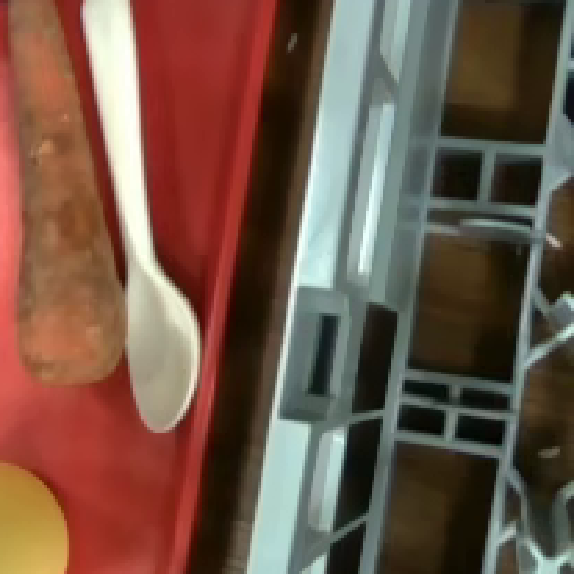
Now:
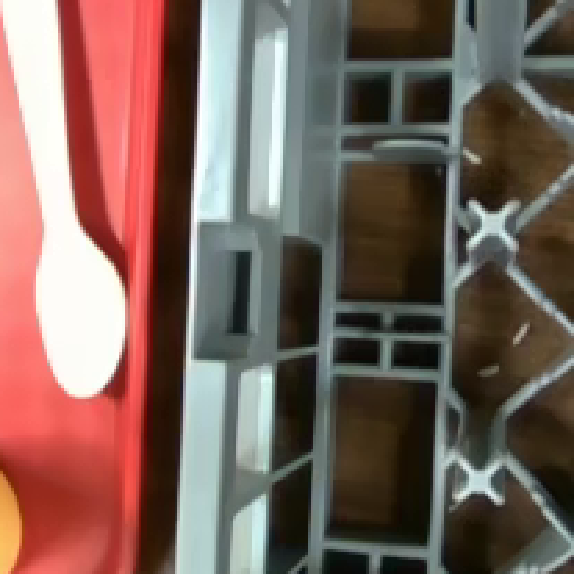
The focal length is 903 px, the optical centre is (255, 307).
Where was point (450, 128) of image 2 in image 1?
[536, 213]
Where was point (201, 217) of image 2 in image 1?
[301, 281]
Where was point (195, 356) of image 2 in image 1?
[280, 414]
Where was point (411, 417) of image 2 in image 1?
[465, 489]
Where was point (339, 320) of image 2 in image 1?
[407, 387]
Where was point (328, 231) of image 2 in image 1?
[406, 299]
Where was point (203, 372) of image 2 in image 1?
[287, 431]
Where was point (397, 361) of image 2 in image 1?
[461, 434]
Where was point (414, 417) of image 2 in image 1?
[468, 489]
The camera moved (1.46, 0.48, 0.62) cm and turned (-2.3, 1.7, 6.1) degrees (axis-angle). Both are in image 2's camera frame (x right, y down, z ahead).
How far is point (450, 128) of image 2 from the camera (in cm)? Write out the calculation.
In image 1: (536, 213)
Lens distortion: small
With the camera's turn undone = (536, 213) rotated by (2.3, -1.7, -6.1) degrees = (495, 149)
Shift in x = 495 - 450 = 45 px
Pixels from centre = 495 - 255 = 240 px
Depth = (focal length * move right - pixels from centre * move ahead) / shift = (903 * 1.46 - 240 * 0.62) / 45 = (1318.38 - 148.8) / 45 = 1169.58 / 45 = 26.0 cm
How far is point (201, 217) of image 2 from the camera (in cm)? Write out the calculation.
In image 1: (301, 281)
Lens distortion: small
With the camera's turn undone = (301, 281) rotated by (2.3, -1.7, -6.1) degrees = (269, 241)
Shift in x = 269 - 201 = 68 px
Pixels from centre = 269 - 255 = 14 px
Depth = (focal length * move right - pixels from centre * move ahead) / shift = (903 * 1.46 - 14 * 0.62) / 68 = (1318.38 - 8.68) / 68 = 1309.7 / 68 = 19.3 cm
